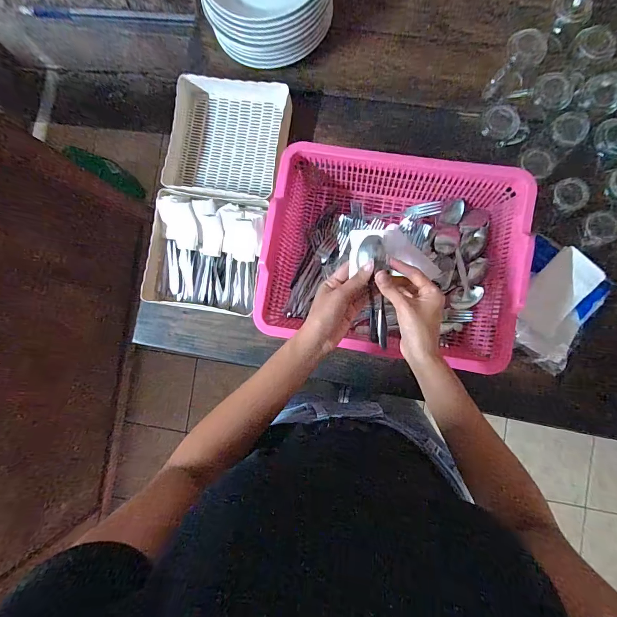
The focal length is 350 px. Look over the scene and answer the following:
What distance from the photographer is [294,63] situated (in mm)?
674

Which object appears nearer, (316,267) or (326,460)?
(326,460)

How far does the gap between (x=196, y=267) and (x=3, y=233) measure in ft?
1.622

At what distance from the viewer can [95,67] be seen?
1.493 m

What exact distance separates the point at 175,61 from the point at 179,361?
1.230m

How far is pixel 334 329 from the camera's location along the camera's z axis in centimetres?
42.6

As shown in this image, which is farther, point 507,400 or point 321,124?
point 321,124

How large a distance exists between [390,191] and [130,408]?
1202 mm

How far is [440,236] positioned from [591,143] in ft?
0.883

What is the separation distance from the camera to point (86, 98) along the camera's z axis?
5.147 ft

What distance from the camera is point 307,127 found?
67.5 cm

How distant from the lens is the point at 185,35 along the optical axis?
135.7 centimetres

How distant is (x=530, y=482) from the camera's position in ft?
1.169

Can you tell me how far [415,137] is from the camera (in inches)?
26.04

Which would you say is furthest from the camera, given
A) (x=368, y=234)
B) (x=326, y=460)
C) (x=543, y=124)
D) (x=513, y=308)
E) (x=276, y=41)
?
(x=276, y=41)

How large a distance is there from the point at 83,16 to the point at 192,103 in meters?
1.136

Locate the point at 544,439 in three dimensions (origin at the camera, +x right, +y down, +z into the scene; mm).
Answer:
(836, 463, 1228)

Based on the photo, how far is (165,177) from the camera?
26.01 inches

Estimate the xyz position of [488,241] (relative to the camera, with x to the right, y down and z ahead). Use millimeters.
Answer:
(308, -115, 598)

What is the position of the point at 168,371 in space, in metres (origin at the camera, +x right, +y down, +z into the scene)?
(-0.547, 0.245, 1.367)

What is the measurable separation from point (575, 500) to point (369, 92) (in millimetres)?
1437

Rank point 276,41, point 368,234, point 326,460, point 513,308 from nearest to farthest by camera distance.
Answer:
point 326,460
point 368,234
point 513,308
point 276,41

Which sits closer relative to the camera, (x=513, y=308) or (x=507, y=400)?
(x=513, y=308)
